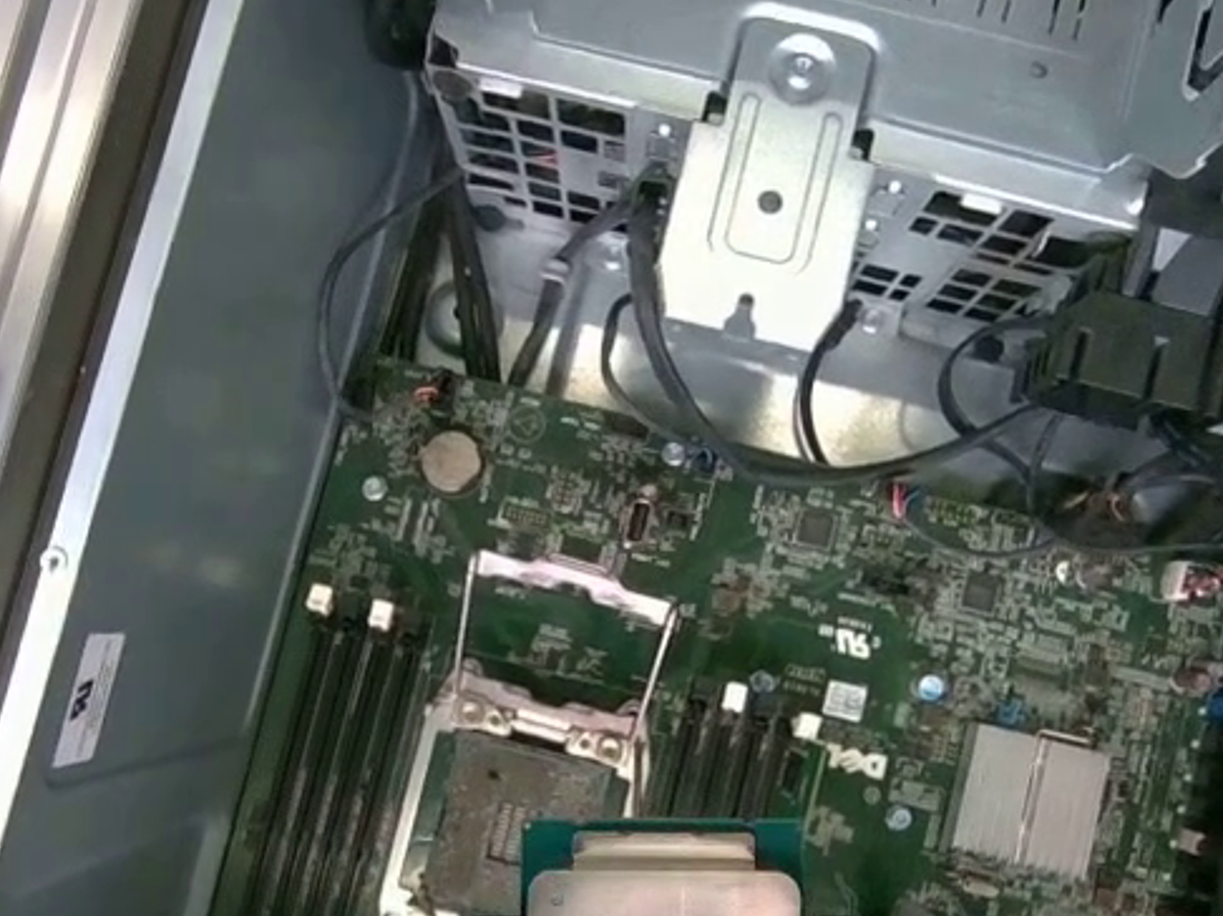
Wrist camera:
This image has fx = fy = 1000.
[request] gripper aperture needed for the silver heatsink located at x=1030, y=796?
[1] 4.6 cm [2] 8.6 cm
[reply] 1
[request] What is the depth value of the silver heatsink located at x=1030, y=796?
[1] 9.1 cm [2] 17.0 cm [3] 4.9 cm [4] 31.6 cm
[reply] 4
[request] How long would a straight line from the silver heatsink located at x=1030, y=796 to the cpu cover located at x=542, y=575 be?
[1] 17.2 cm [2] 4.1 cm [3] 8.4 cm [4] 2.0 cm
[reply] 1
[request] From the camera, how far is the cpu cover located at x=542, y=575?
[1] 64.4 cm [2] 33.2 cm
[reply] 2
